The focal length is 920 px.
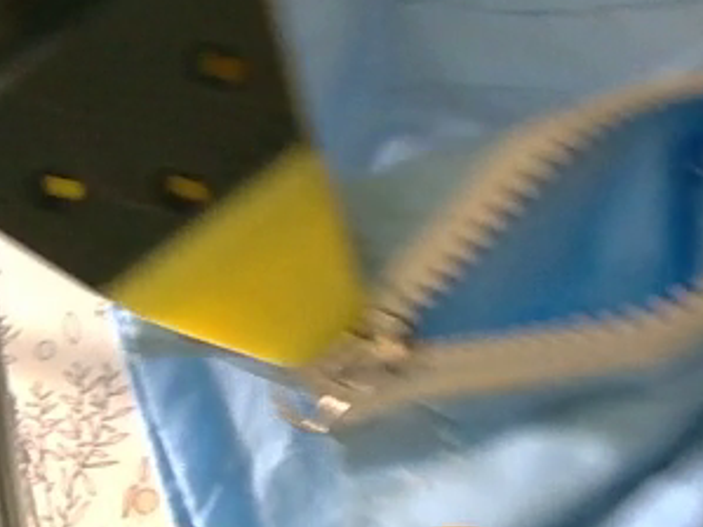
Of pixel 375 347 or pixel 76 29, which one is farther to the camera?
pixel 375 347

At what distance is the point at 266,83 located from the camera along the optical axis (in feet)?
0.38

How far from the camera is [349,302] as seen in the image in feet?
0.46

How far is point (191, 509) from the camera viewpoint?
0.28 metres

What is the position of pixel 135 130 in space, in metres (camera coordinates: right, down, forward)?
(-0.028, -0.017, 0.115)

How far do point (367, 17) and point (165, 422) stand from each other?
155 millimetres

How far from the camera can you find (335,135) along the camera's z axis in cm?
31.0

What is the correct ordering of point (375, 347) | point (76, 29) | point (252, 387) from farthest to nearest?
1. point (252, 387)
2. point (375, 347)
3. point (76, 29)

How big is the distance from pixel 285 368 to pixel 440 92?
0.19 metres

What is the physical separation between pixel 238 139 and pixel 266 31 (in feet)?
0.05

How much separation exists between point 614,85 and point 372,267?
18.9 cm

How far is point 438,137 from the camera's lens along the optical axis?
309 millimetres

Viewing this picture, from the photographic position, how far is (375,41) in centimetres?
31.9

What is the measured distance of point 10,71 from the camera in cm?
11.2

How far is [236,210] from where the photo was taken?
0.392 ft

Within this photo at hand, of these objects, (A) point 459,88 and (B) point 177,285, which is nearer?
(B) point 177,285

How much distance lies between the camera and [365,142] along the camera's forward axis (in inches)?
12.22

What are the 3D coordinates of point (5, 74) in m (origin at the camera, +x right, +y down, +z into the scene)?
(-0.044, -0.024, 0.113)

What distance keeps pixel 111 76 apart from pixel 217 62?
1.3 cm

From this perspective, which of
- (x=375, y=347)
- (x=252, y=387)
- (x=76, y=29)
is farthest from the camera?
(x=252, y=387)

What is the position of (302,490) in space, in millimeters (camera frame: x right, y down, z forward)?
(-15, 68, 279)

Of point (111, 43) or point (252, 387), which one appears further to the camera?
point (252, 387)

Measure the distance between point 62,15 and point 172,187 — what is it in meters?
0.03
